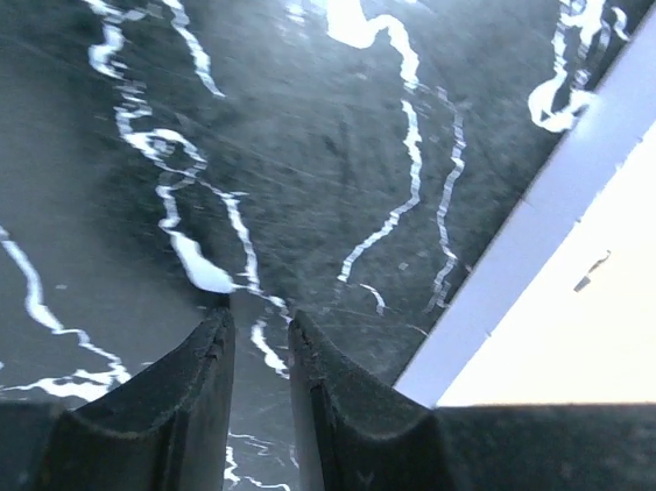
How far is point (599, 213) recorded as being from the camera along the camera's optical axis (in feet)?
0.475

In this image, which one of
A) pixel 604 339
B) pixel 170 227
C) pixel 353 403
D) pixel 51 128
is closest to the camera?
pixel 353 403

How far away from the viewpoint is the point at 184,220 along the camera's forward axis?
0.122 metres

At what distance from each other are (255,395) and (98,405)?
10.6 centimetres

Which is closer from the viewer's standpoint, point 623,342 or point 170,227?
point 170,227

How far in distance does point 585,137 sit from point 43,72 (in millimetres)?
131

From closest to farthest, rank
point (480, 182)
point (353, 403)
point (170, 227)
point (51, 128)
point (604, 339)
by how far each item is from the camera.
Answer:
point (353, 403) < point (51, 128) < point (170, 227) < point (480, 182) < point (604, 339)

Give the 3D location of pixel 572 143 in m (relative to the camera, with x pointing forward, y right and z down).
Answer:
(0.144, 0.065, -0.027)

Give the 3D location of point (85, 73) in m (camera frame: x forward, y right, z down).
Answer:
(0.095, -0.048, -0.034)

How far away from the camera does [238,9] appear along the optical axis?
9.8cm

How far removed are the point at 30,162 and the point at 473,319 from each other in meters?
0.134

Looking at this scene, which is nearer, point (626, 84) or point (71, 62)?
point (71, 62)

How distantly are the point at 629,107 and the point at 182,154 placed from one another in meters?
0.109

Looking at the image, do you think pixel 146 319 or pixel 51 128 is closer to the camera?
pixel 51 128

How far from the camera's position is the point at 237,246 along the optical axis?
132 mm

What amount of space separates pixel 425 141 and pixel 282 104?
40 millimetres

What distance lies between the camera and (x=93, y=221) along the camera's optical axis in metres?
0.114

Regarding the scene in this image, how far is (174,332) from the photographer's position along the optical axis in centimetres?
14.4

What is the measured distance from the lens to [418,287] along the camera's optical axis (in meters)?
0.165

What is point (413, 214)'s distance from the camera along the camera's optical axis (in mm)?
145

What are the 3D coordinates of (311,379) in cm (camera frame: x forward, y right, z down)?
(9.0, -0.3, 2.4)

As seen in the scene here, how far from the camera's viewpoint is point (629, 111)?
13.2 centimetres

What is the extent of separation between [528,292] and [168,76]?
0.381 ft
